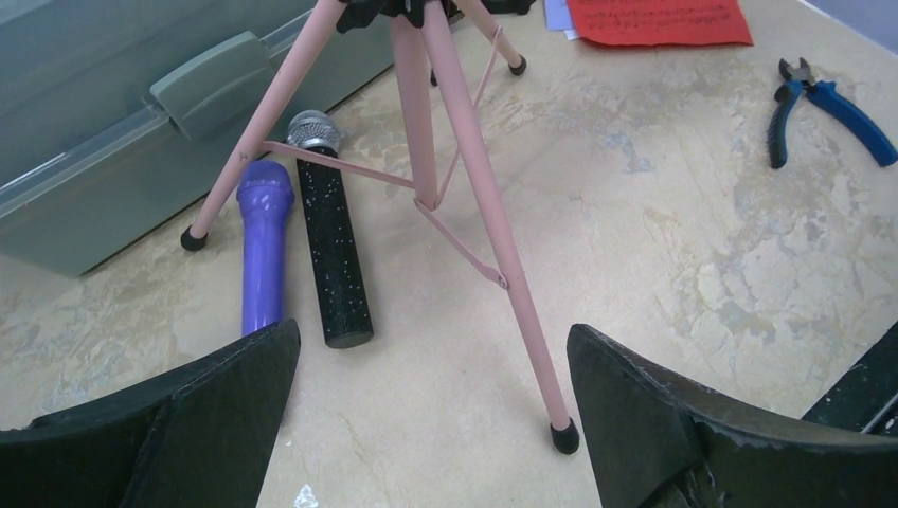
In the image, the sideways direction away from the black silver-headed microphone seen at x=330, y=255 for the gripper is right.
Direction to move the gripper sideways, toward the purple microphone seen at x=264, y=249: left.
